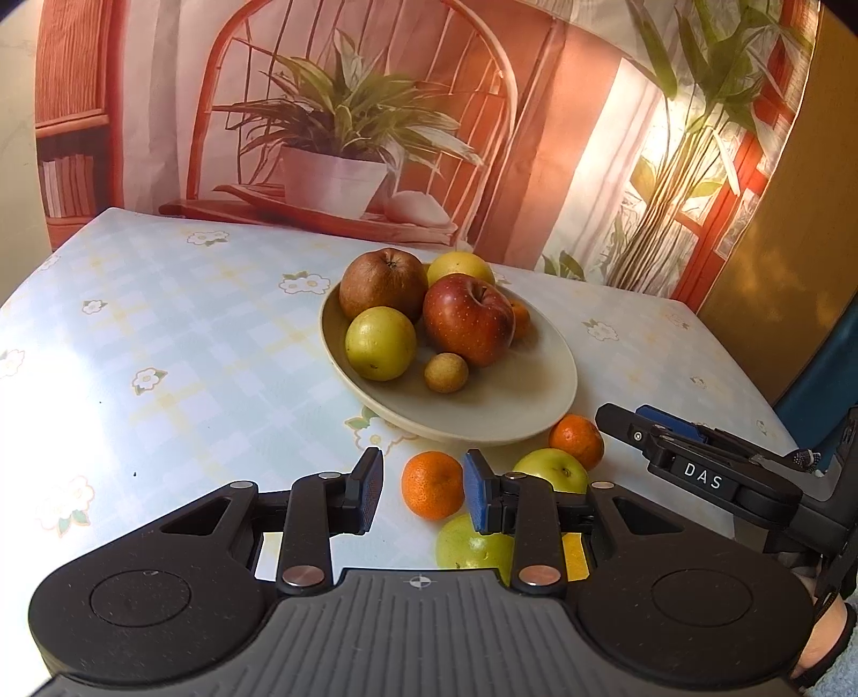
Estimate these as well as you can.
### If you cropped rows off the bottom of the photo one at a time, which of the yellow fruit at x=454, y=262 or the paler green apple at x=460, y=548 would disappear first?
the paler green apple

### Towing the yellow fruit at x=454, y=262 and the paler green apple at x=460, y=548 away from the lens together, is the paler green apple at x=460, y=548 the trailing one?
yes

